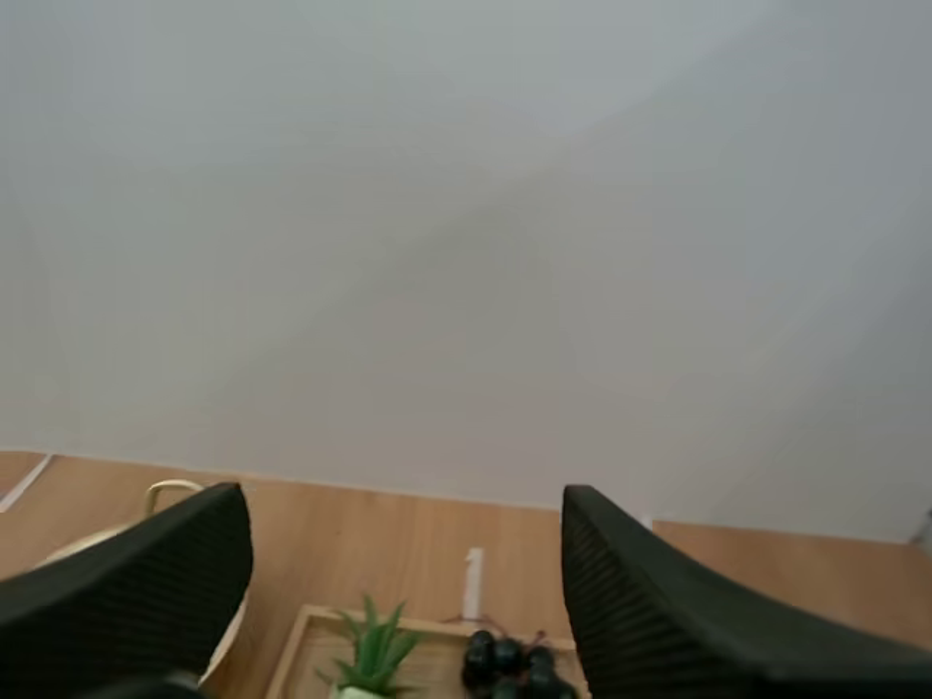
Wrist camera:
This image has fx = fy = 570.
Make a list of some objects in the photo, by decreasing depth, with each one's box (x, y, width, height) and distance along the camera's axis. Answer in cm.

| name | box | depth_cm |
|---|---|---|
| wooden tray | [266, 606, 322, 93] | 42.6 |
| green potted plant | [317, 594, 104, 105] | 36.8 |

